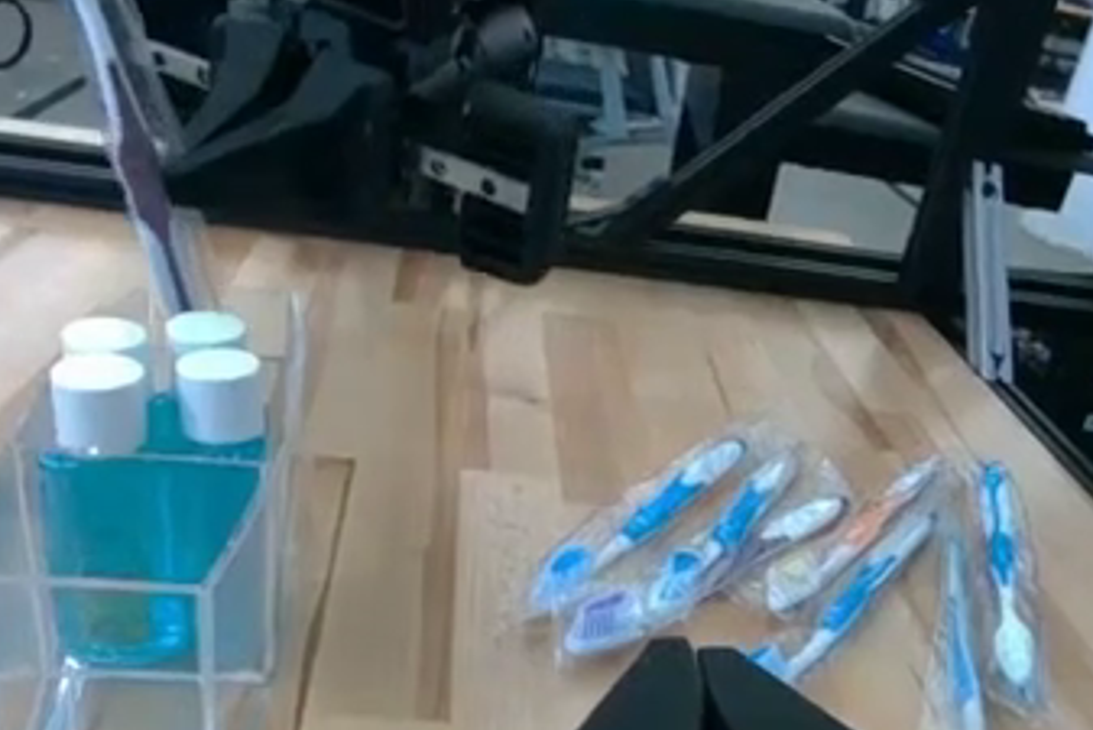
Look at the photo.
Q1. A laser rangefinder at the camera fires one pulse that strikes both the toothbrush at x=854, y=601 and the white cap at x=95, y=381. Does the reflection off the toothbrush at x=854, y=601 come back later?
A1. yes

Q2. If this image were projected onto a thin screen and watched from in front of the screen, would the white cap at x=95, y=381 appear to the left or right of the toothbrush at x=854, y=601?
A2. left

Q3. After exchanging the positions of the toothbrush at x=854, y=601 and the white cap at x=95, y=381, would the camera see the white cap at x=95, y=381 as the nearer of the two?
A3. no

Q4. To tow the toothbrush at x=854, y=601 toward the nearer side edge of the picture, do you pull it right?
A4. yes

